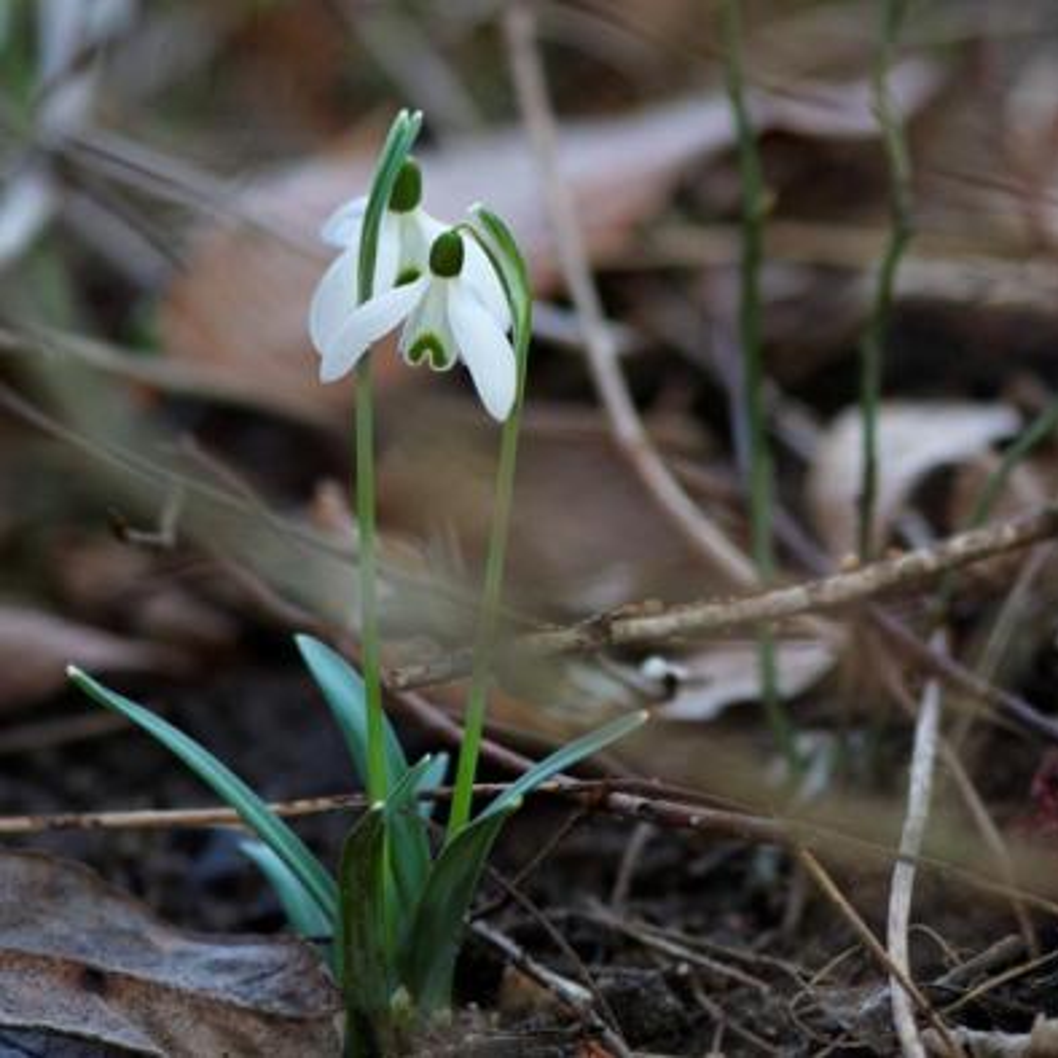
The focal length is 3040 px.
From the lens, the thin dry branch at 1045,524 is about 44.8cm away.
The estimated depth of the curled dead leaf at 495,173 from the camera is 63.4cm.
Relative to the camera, the green flower stalk at 393,839 sits at a depth of 39.0cm.
Seen from the camera, pixel 285,92 lies at a depth of 77.8cm.
Pixel 417,388 sits 59.7cm from the camera.
Measured from the camera, pixel 218,12 is 78.0cm away.
